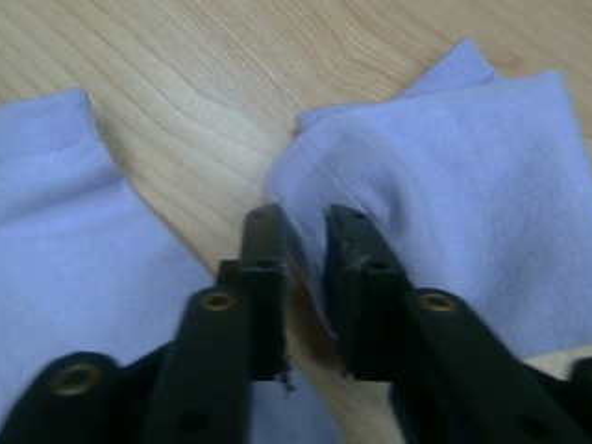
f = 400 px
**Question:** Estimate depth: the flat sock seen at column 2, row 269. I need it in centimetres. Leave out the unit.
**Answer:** 10.5

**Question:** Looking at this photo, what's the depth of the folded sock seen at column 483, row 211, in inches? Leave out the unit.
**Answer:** 3.7

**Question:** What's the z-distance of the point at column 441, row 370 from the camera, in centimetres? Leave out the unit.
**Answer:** 5.7

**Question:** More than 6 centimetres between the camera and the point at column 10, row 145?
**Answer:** yep

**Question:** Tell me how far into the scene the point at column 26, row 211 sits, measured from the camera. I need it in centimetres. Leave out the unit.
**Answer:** 10.9

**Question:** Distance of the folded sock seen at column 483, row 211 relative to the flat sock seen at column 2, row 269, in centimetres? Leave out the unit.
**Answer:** 12.6

